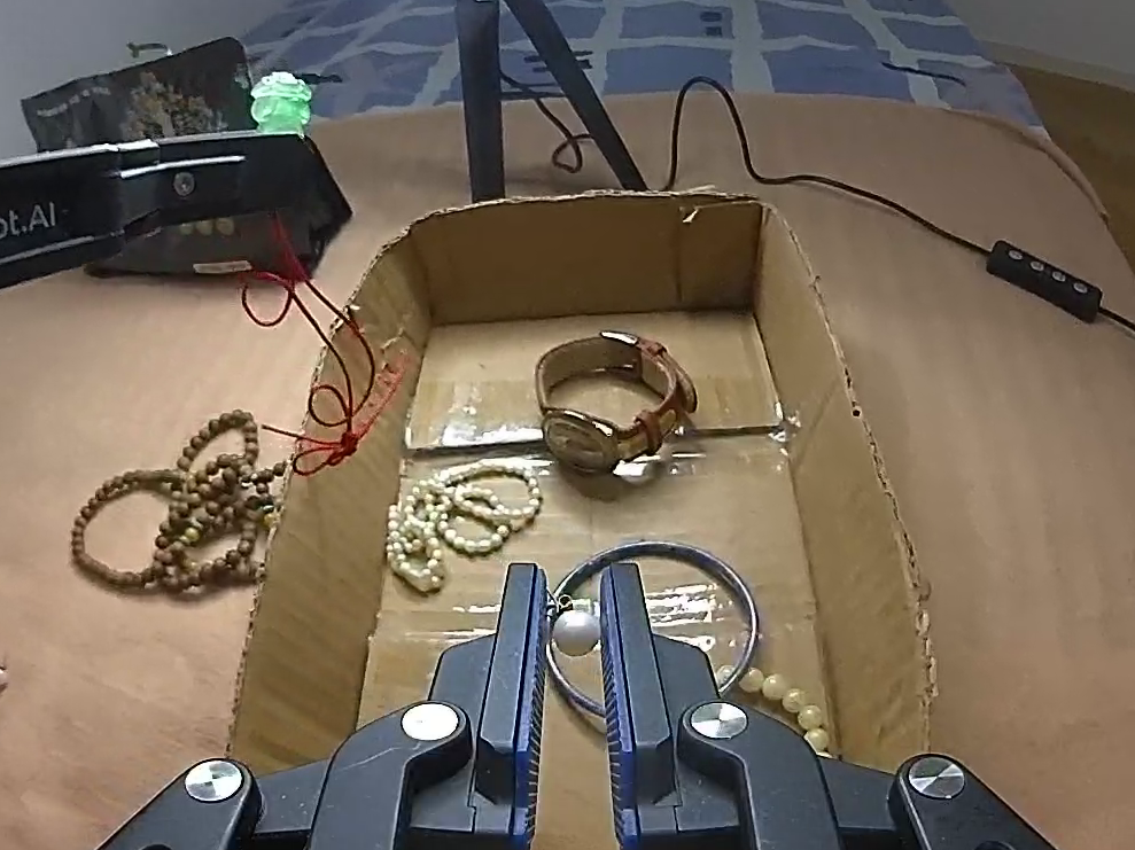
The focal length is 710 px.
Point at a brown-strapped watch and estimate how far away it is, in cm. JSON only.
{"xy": [583, 439], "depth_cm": 26.1}
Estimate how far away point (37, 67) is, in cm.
56.4
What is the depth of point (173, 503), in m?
0.287
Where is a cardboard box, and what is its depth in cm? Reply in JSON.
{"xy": [774, 481], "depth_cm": 26.1}
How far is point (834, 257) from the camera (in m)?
0.353
